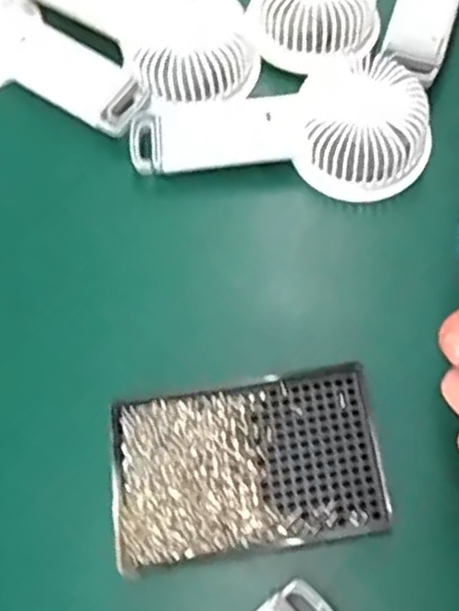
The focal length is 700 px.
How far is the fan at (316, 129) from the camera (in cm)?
43.5
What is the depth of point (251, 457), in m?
0.357
